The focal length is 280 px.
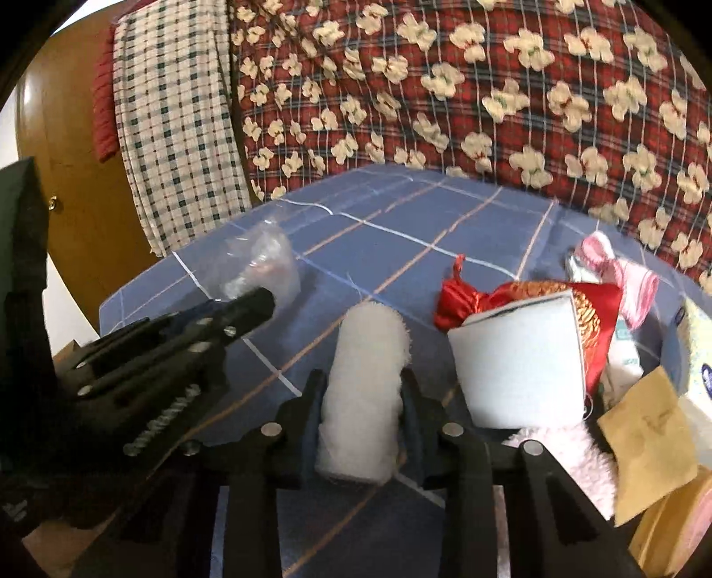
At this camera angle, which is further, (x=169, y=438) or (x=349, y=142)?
(x=349, y=142)

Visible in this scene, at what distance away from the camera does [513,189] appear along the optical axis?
38.7 centimetres

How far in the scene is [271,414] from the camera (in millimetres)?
135

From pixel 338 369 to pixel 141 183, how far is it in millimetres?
905

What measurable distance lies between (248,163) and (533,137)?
2.515ft

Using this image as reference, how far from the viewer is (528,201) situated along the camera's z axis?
1.146ft

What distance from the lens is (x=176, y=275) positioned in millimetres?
258

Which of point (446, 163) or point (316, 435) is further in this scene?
point (446, 163)

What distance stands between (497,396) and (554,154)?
404 millimetres

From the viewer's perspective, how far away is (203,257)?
28.0cm

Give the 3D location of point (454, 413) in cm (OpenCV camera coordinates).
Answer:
(5.2, 6.5, 12.7)

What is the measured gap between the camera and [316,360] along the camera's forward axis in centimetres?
16.3

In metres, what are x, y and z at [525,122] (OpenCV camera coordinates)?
(0.253, -0.258, 0.300)

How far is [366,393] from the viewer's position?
0.096m

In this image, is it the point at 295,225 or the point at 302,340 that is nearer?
the point at 302,340

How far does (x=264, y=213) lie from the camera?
0.360m

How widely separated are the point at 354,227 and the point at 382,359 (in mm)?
215

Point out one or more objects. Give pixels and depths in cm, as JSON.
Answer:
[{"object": "clamped white fluffy roll", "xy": [363, 392], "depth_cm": 9.6}]
